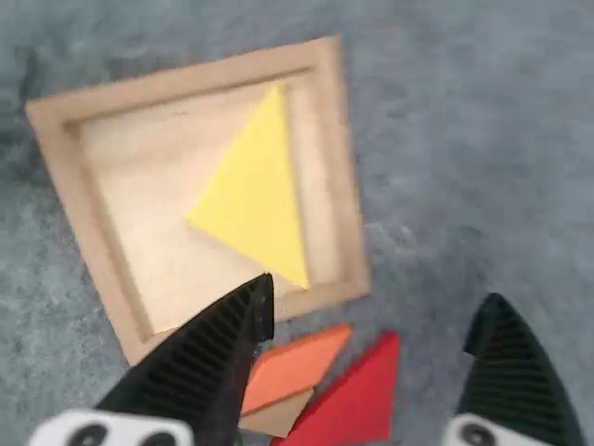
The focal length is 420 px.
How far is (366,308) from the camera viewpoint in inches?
8.47

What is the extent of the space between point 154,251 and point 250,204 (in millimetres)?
48

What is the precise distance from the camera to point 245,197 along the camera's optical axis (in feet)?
0.623

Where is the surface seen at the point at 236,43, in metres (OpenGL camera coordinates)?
(-0.022, 0.070, -0.169)

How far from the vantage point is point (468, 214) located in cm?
20.7

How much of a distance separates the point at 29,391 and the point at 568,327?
0.938 ft

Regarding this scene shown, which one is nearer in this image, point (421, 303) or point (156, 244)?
point (156, 244)

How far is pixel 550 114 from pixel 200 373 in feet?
0.646

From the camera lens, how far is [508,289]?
0.740 feet

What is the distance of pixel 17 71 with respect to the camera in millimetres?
171

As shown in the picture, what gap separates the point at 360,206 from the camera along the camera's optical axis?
19.7 cm

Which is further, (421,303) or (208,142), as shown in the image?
(421,303)

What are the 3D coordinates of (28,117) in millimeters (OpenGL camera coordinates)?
(-109, 41, -175)

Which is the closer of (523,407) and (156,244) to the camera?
(523,407)

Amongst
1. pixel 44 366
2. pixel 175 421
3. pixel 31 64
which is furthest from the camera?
pixel 44 366

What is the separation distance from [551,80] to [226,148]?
0.498 feet

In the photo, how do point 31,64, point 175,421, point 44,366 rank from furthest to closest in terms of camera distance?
point 44,366, point 31,64, point 175,421

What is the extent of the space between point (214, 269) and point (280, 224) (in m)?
0.038

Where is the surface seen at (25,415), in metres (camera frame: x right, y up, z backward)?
(-0.129, -0.096, -0.203)

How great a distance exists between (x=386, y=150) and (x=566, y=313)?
148 mm

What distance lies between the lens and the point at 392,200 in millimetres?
199

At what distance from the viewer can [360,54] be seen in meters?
0.180

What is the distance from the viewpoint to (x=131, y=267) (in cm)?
19.2
